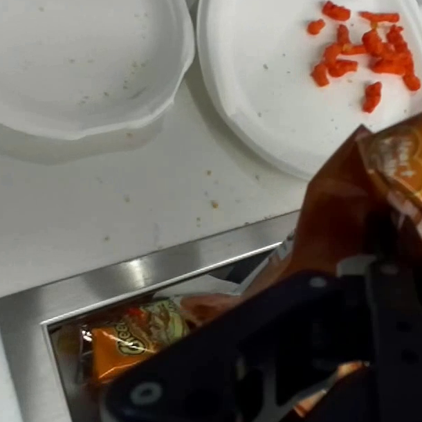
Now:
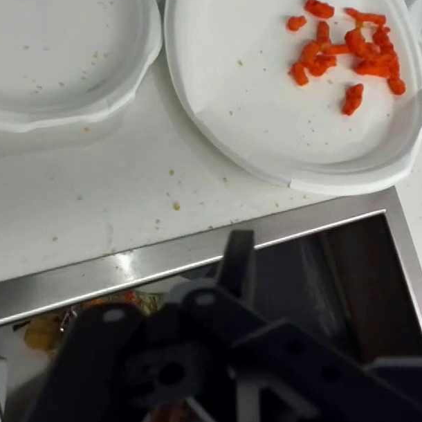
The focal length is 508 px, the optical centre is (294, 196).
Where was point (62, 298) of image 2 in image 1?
[117, 293]
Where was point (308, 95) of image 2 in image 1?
[330, 95]
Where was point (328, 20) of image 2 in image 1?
[345, 22]
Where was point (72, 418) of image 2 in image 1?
on the gripper
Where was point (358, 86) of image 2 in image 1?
[376, 84]
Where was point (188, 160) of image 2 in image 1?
[223, 160]
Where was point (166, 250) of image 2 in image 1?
[208, 245]
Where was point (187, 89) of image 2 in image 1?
[220, 93]
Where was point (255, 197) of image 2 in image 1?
[286, 193]
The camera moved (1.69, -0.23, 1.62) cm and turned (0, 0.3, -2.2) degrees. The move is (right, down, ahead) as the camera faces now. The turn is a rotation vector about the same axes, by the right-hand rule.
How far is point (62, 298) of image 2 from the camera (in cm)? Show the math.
Same point in image 1: (117, 293)
Lens distortion: small
Without the rotation = (117, 293) rotated by (0, -0.3, 2.2) degrees = (110, 286)
Parallax in x = 110 - 62 = 48 px
Pixels from centre = 110 - 294 = -184 px
Depth = (focal length * move right - pixels from centre * move ahead) / parallax = (508 * 1.69 - (-184) * 1.62) / 48 = (858.52 - (-298.08)) / 48 = 1156.6 / 48 = 24.1 cm
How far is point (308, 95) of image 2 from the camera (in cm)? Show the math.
Same point in image 1: (330, 95)
Lens distortion: small
Without the rotation = (330, 95) rotated by (0, -0.3, 2.2) degrees = (331, 96)
Parallax in x = 331 - 308 = 23 px
Pixels from centre = 331 - 294 = 37 px
Depth = (focal length * move right - pixels from centre * move ahead) / parallax = (508 * 1.69 - 37 * 1.62) / 23 = (858.52 - 59.94) / 23 = 798.58 / 23 = 34.7 cm
